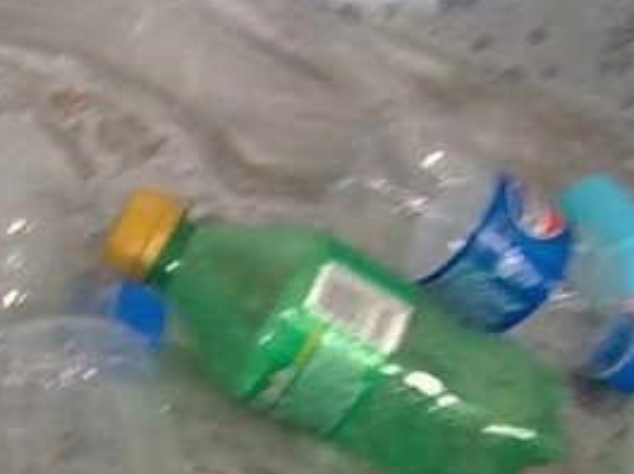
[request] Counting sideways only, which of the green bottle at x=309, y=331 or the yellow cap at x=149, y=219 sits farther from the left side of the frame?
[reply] the green bottle
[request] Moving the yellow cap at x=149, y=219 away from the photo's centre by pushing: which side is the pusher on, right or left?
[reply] right
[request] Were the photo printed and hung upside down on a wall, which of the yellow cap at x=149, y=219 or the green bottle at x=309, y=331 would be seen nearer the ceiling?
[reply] the green bottle
